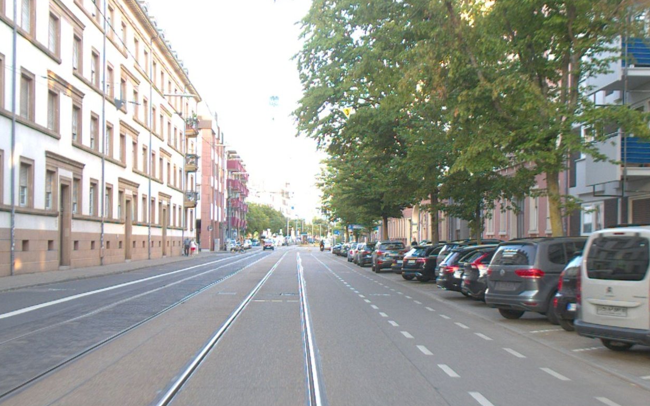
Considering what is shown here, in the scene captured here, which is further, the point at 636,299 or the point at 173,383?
the point at 636,299

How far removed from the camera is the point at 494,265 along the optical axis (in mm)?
17471

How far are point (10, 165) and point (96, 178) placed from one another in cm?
1319

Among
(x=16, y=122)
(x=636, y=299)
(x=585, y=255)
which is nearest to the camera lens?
(x=636, y=299)

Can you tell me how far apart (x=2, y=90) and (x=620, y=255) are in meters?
24.1

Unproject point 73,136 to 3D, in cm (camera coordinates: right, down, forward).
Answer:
(-1160, -293, 3905)

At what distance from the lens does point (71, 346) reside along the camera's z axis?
1150cm

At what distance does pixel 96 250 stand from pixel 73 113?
25.7 feet

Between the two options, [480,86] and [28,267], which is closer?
[480,86]

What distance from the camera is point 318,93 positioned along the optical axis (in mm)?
35195

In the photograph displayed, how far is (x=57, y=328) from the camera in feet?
45.3

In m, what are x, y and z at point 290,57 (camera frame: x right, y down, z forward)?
(-1.53, -6.13, 37.65)

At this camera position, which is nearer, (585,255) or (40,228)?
(585,255)

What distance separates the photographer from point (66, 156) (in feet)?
124

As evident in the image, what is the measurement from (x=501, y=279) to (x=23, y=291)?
1341 cm

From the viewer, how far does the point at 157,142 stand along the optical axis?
62.5 m

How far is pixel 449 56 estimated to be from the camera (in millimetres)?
20013

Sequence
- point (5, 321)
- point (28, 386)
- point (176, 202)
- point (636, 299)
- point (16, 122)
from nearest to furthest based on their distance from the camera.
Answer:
point (28, 386), point (636, 299), point (5, 321), point (16, 122), point (176, 202)

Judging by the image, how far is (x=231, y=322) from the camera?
1550 centimetres

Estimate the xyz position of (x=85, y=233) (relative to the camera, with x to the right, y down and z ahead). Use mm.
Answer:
(-11713, 1410, 41206)

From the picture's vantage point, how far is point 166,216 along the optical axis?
67.2 metres

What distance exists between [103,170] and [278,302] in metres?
27.5

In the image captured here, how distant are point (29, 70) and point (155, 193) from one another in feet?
97.0
